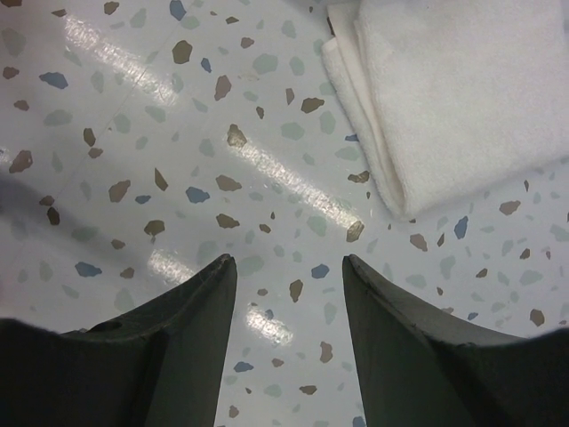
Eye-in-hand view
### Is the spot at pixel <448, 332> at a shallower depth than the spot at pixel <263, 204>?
Yep.

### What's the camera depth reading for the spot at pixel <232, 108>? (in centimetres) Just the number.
28.3

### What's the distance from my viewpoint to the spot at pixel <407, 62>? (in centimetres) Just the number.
27.5

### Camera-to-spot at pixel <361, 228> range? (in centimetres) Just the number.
30.6

